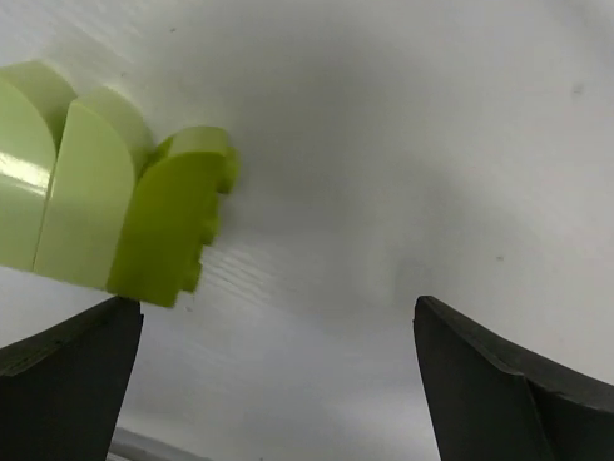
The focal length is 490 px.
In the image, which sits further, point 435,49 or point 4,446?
point 435,49

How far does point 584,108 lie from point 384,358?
114 millimetres

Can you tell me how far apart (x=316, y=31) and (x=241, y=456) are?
0.547 feet

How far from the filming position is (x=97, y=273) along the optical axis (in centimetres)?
12.8

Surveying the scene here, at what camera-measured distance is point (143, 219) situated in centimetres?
12.5

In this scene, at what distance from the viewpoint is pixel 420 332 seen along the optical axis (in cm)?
14.3

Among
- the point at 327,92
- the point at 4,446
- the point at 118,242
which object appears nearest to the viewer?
the point at 4,446

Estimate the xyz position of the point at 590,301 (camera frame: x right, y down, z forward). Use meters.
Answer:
(0.115, 0.029, 0.199)

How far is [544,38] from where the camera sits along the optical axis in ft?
0.51

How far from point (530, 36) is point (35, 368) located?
0.16 metres

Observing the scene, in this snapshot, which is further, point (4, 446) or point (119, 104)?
point (119, 104)

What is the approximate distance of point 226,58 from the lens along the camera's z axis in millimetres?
142

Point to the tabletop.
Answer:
(409, 134)

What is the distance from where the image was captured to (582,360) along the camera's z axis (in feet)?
0.69

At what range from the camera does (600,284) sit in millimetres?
197

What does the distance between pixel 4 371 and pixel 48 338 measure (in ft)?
0.06

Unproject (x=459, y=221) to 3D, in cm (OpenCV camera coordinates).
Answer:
(5.4, -0.3, 17.5)

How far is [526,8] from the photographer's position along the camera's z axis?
0.15 meters
